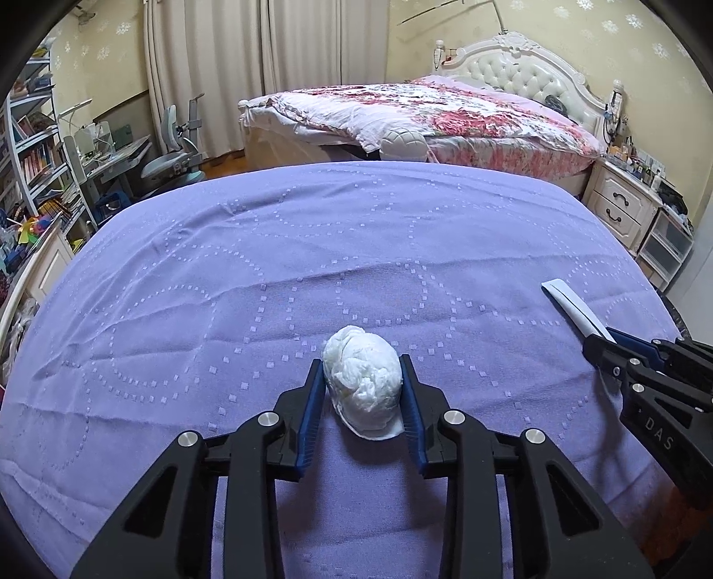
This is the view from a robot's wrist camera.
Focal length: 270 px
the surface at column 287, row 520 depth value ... 8.5cm
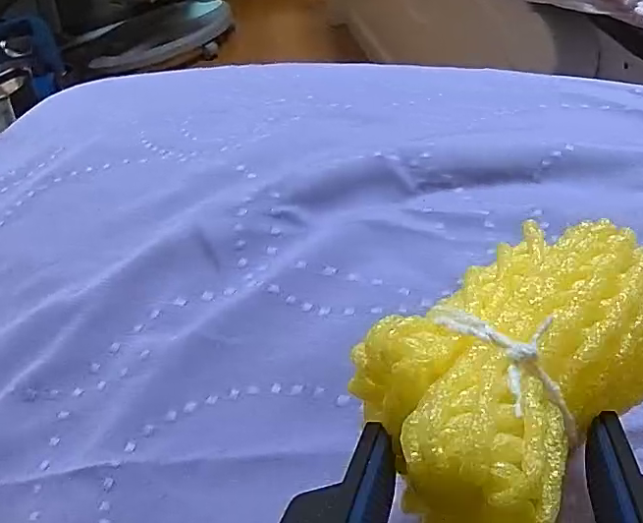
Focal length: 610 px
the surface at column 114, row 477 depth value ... 16.6cm
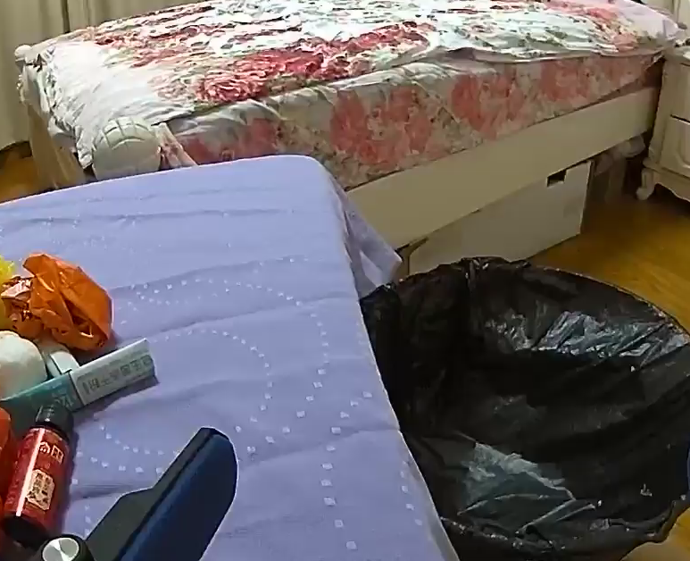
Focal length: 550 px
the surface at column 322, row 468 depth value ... 22.1cm
